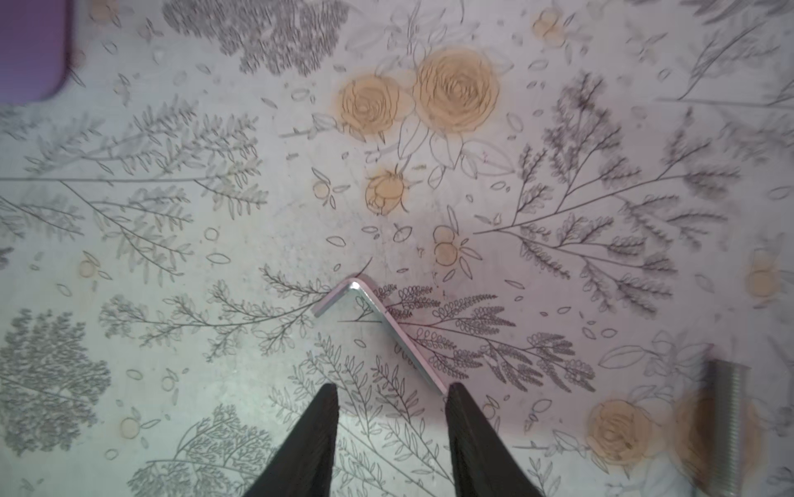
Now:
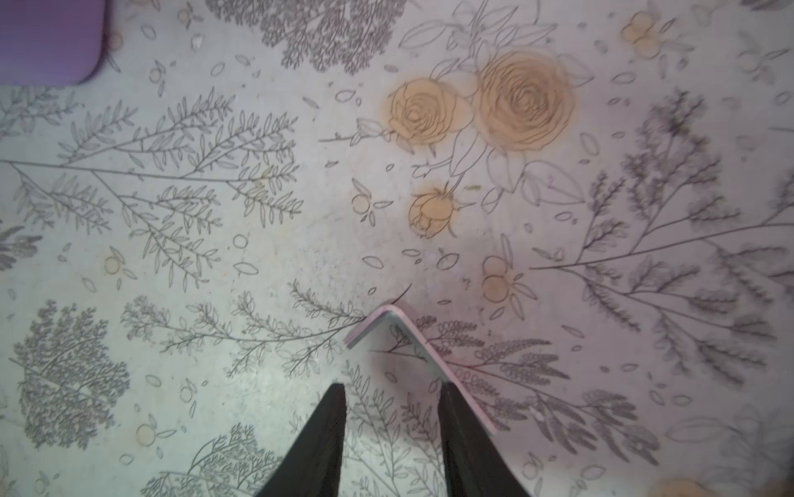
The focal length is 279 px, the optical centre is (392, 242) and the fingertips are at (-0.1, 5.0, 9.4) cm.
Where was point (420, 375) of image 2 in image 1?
[386, 339]
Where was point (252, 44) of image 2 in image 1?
[211, 53]
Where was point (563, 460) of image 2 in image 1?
[516, 398]
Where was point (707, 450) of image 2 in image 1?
[633, 373]
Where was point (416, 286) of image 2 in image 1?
[376, 259]
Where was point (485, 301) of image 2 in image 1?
[438, 266]
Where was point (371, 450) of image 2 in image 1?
[347, 412]
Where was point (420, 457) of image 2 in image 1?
[391, 412]
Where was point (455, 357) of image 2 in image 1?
[415, 318]
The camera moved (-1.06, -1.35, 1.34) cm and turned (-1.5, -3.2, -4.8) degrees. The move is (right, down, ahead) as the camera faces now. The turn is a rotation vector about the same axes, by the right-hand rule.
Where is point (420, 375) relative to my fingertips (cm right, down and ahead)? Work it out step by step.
In image 1: (386, 339)
Lens distortion: small
Without the rotation = (386, 339) rotated by (1.5, 3.2, 4.8) degrees = (394, 331)
Shift in y = 331 - 375 = -44 px
Pixels from centre = 331 - 242 = 89 px
Depth = (focal length · move down - pixels from centre · move ahead) / shift = (279 · (-1.35) - 89 · 1.34) / (-44) = (-376.65 - 119.26) / (-44) = -495.91 / (-44) = 11.3 cm
Right of the camera ≈ 1.1 cm
Down from the camera ≈ 5.1 cm
Offset = (right, down, depth) - fingertips = (1.1, 5.1, 11.3) - (-0.1, 5.0, 9.4) = (1.2, 0.1, 1.9) cm
Would the fingertips close on that exact spot? no
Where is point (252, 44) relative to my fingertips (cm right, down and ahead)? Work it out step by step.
In image 1: (211, 53)
Lens distortion: small
Without the rotation = (211, 53) rotated by (1.5, 3.2, 4.8) degrees = (246, 35)
Shift in y = 35 - 44 = -9 px, too small to triangulate
Estimated depth ≈ 12.4 cm
Right of the camera ≈ -6.3 cm
Down from the camera ≈ -8.3 cm
Offset = (right, down, depth) - fingertips = (-6.3, -8.3, 12.4) - (-0.1, 5.0, 9.4) = (-6.2, -13.3, 3.0) cm
Would the fingertips close on that exact spot? no
